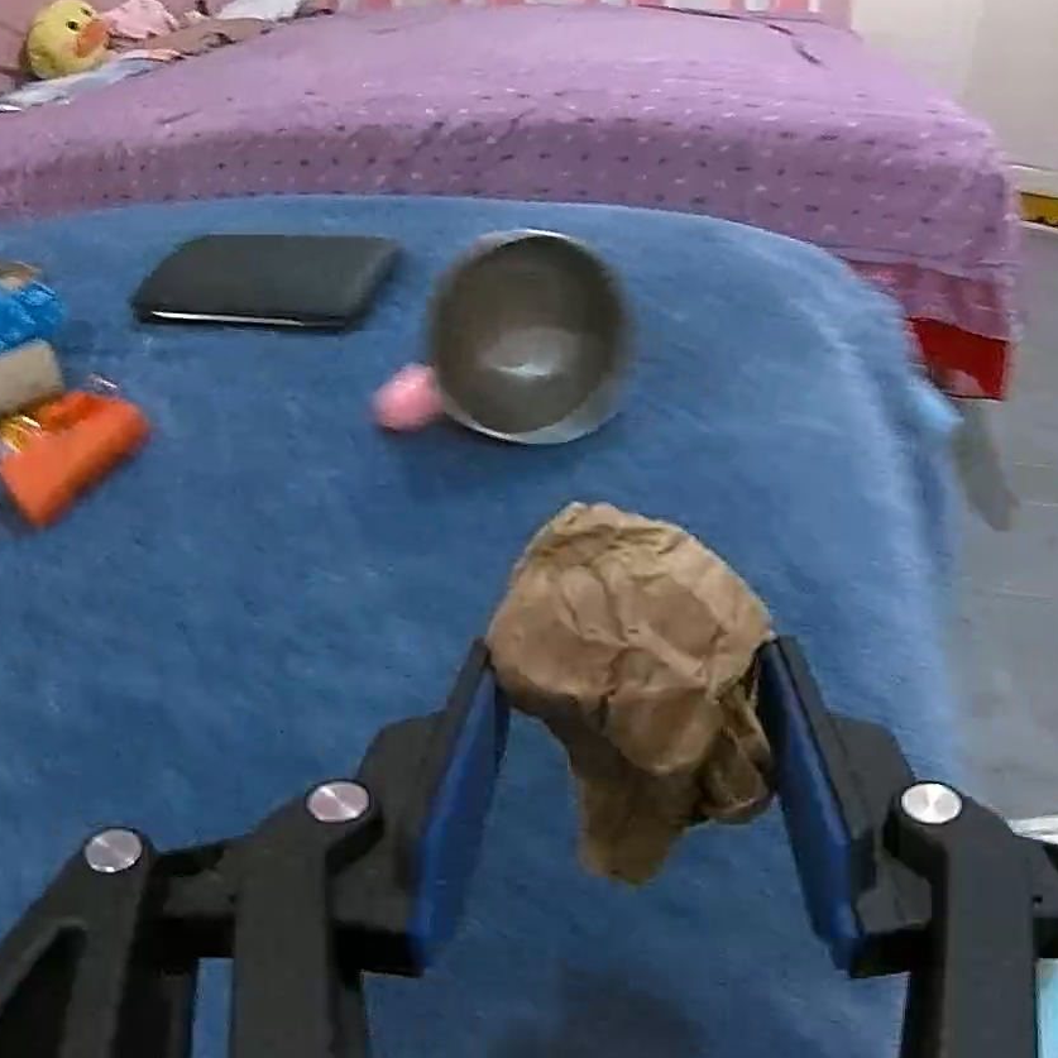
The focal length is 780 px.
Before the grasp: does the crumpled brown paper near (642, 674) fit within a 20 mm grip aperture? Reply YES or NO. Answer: NO
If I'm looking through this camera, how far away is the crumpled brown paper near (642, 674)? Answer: 100 mm
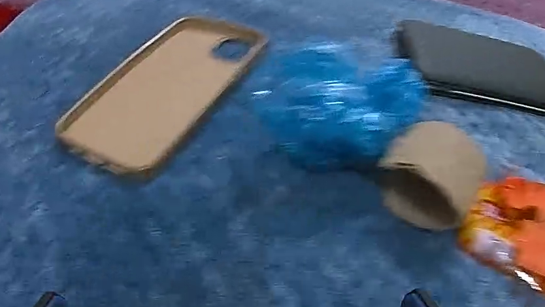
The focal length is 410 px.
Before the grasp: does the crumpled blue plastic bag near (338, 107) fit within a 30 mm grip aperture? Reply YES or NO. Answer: NO
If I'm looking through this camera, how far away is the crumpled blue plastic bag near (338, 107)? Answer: 181 mm
